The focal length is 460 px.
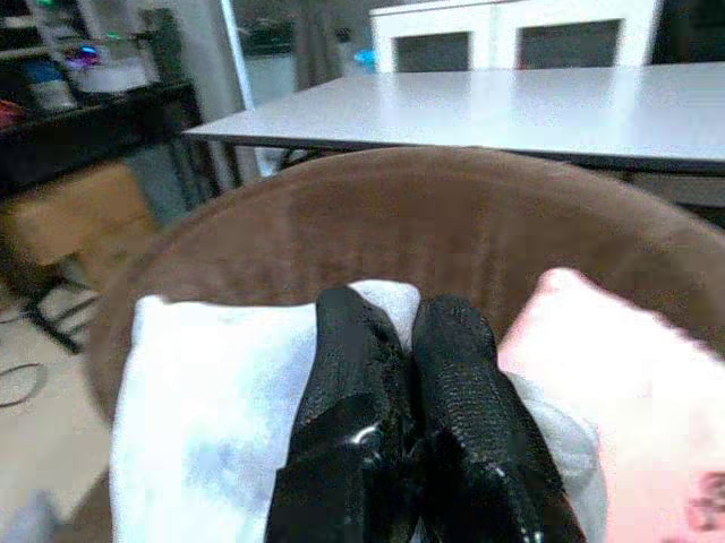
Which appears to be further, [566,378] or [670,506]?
[566,378]

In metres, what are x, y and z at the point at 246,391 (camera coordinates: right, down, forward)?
(-0.026, 0.027, 0.101)

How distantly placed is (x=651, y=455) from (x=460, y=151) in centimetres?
43.4

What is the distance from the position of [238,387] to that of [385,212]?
1.725 feet

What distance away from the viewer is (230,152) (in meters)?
0.984

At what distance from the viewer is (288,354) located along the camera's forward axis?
0.320 feet

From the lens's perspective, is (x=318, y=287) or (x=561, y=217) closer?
(x=561, y=217)

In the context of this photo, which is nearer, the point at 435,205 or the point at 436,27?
the point at 435,205

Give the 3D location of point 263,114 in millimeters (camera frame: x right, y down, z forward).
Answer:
(-222, -339, 1019)

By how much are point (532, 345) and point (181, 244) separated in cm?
48.1

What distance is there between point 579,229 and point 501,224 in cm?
8.6

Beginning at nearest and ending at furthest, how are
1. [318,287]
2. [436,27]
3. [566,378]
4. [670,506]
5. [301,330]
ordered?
[301,330] < [670,506] < [566,378] < [318,287] < [436,27]

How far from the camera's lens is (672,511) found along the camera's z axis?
10.79 inches

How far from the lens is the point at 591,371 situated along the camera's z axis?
1.127 feet

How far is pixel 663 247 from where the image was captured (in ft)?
1.454

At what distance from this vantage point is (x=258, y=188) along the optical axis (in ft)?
2.267

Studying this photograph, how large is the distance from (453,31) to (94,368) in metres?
1.124

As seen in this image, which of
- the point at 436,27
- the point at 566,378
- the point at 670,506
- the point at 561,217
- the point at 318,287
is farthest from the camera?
the point at 436,27

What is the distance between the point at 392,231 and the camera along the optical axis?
608 millimetres

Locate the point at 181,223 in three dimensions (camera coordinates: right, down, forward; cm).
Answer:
(-26.8, -6.6, 68.0)

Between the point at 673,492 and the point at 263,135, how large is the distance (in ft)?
2.635

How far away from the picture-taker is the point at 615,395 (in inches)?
12.65

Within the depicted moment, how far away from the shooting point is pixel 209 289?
639 millimetres
